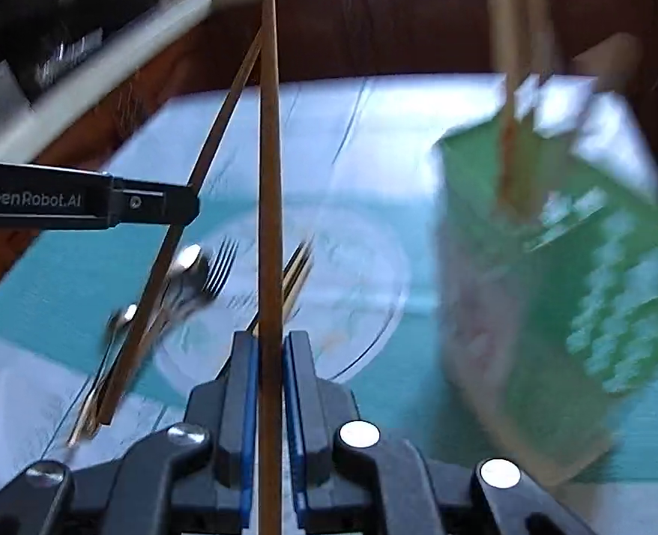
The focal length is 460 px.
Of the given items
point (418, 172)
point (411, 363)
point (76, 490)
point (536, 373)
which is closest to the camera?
point (76, 490)

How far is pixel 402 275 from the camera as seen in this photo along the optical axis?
0.341 m

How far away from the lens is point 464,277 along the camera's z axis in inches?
8.27

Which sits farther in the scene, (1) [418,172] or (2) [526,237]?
(1) [418,172]

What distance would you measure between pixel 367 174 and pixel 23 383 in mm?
375

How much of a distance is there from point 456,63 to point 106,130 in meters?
0.727

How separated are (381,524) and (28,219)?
11.4cm

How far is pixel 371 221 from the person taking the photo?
0.390 meters

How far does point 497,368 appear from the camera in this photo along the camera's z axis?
210mm

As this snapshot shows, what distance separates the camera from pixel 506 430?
22.7cm

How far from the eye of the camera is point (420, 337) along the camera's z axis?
30.1cm

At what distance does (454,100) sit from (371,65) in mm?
520

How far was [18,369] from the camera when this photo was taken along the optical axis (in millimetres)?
342

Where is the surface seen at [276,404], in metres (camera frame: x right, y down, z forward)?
(-0.013, 0.035, 0.113)

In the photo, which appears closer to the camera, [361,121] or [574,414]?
[574,414]

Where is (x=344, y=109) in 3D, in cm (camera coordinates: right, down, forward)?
(2.2, -19.2, 54.0)

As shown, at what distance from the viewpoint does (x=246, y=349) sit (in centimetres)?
11.1

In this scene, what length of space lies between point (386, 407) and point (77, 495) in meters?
0.224

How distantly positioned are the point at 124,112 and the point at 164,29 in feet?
0.663

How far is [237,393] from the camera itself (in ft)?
0.311

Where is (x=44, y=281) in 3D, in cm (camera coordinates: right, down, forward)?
(-30.3, 2.1, 42.6)

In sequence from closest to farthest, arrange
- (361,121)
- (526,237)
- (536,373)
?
(526,237) → (536,373) → (361,121)

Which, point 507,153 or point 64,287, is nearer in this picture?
point 507,153
